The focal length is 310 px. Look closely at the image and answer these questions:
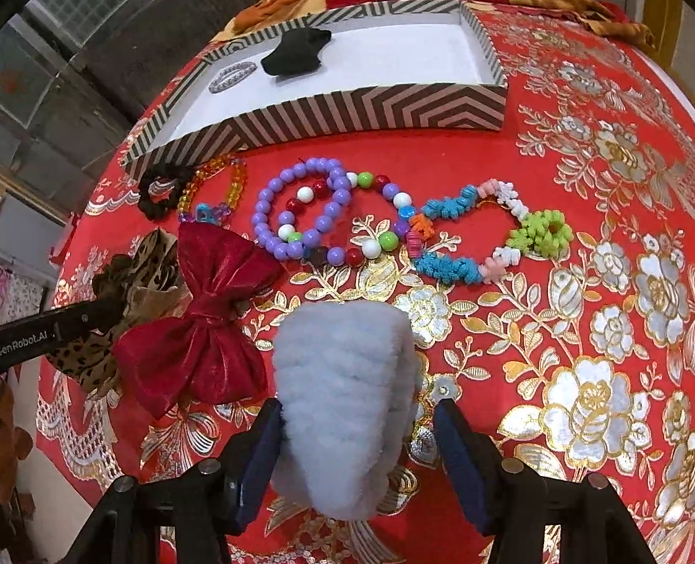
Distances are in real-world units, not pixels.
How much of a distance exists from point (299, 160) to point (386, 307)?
138 mm

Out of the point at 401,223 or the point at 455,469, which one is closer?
the point at 455,469

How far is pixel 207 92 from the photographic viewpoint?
31.2 cm

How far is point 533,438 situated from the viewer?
0.101 metres

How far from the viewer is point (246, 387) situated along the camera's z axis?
0.449 feet

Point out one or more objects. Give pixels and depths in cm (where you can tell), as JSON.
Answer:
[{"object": "purple bead bracelet", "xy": [296, 218]}, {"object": "fluffy pale-blue hair clip", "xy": [345, 397], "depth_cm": 9.6}]

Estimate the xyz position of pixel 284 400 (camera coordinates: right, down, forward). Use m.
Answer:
(-0.024, 0.043, 0.106)

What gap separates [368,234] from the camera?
0.161m

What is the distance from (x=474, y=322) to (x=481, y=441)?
0.200 ft

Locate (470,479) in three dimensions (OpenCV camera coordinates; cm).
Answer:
(3.4, 5.4, 6.8)

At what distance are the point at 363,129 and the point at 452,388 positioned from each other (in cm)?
16.8

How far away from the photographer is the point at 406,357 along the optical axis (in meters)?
0.109

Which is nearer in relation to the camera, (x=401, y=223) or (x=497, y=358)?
(x=497, y=358)

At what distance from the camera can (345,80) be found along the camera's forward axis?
9.02 inches

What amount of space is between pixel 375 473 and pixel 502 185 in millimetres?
147

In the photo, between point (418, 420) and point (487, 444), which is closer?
point (487, 444)

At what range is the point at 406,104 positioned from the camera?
0.537ft

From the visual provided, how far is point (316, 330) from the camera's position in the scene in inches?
4.26
